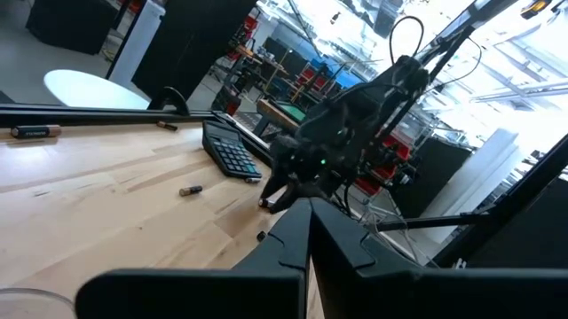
The remaining forward travel before the fingers are even with the dark cylindrical battery seen at [38, 131] is 0.24 m.
Relative to the jaws, the side-to-side position of the dark cylindrical battery seen at [38, 131] is 0.31 m to the left.
